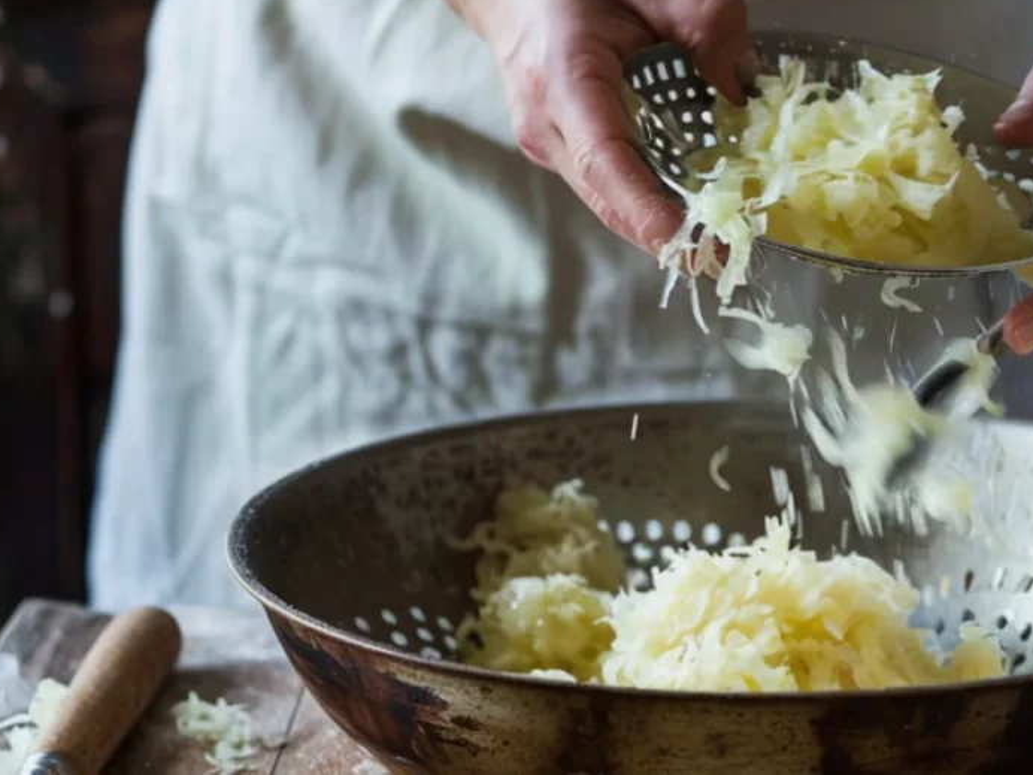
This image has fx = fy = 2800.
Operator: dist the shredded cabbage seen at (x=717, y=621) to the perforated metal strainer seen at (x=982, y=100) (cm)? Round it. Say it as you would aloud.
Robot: twenty-three centimetres
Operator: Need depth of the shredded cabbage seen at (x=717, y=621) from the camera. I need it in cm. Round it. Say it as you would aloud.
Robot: ninety-four centimetres
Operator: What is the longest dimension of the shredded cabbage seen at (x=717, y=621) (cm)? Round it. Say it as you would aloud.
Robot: eighteen centimetres
